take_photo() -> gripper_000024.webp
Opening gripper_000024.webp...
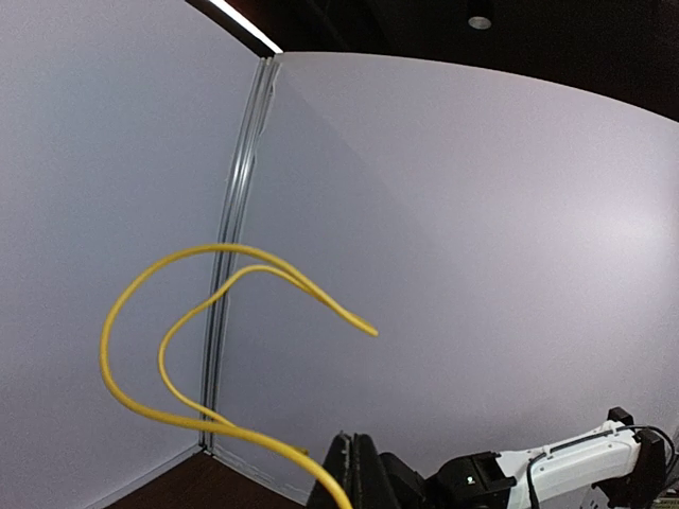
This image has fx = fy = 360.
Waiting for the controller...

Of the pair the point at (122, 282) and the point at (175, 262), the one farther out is the point at (175, 262).
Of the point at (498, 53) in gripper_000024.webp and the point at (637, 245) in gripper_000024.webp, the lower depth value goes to the point at (637, 245) in gripper_000024.webp.
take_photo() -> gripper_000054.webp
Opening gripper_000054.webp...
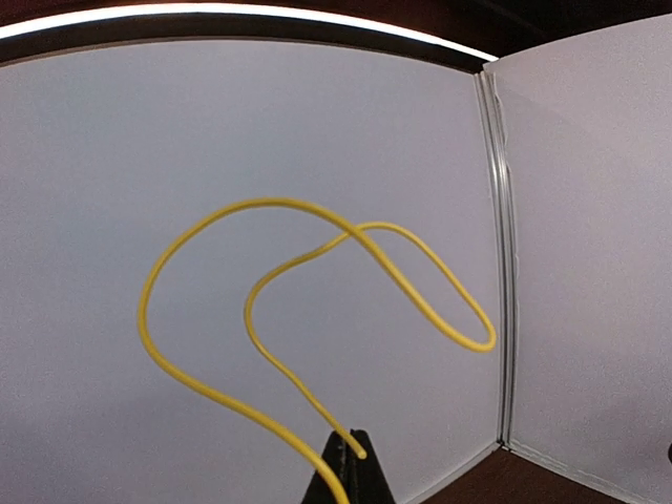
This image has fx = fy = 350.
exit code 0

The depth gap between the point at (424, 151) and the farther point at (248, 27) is 107.6 cm.
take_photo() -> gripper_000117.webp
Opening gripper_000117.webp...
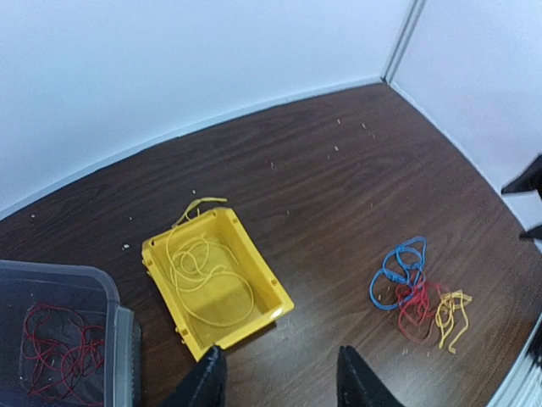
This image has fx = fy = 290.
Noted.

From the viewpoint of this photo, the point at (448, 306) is 39.0 cm away.
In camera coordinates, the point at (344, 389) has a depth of 7.7 cm.
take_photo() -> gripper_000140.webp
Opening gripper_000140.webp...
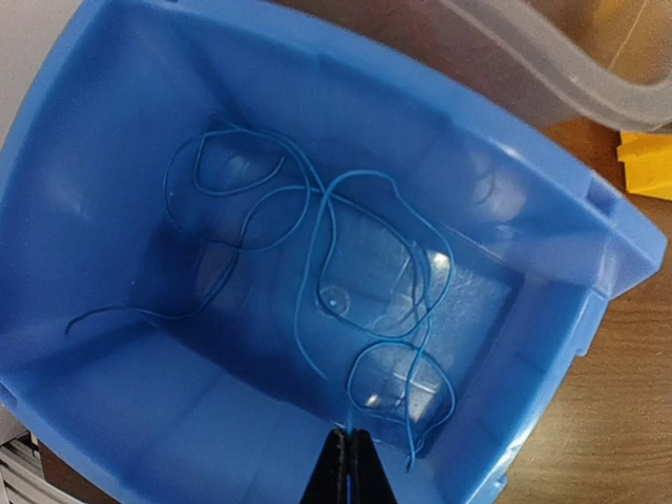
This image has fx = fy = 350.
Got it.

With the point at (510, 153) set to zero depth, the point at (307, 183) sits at 10.8 cm.
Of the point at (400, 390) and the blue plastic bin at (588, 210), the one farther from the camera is the point at (400, 390).
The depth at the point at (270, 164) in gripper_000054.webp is 49.1 cm.
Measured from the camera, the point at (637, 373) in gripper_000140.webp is 19.3 cm away.
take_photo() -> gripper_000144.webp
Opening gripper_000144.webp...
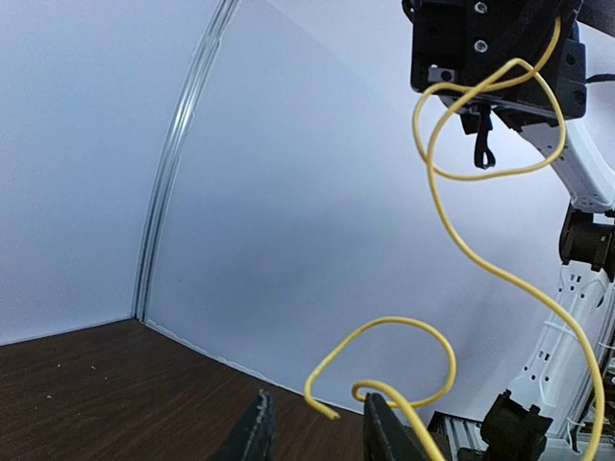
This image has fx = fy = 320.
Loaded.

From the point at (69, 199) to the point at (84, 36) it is 29.6 cm.
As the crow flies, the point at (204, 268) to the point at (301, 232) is 23.3 cm.
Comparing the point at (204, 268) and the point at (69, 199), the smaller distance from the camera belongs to the point at (69, 199).
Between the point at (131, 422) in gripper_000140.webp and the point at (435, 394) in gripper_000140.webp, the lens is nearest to the point at (131, 422) in gripper_000140.webp.
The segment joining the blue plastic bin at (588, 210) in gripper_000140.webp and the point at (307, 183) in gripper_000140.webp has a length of 13.9 cm.
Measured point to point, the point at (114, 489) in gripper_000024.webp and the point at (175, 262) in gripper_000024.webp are 49.7 cm apart.
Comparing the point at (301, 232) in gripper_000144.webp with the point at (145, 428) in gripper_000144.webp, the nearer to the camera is the point at (145, 428) in gripper_000144.webp.
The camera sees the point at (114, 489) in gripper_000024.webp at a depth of 52.0 cm.
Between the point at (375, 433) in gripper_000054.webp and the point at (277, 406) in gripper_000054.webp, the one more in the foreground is the point at (277, 406) in gripper_000054.webp.
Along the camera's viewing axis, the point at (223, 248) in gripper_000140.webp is 18.5 cm out.
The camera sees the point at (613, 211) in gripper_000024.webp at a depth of 49.7 cm.
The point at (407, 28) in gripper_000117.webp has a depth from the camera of 60.6 cm.
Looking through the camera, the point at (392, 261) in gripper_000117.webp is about 42.4 cm away.
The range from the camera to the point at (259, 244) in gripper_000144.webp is 64.1 cm.
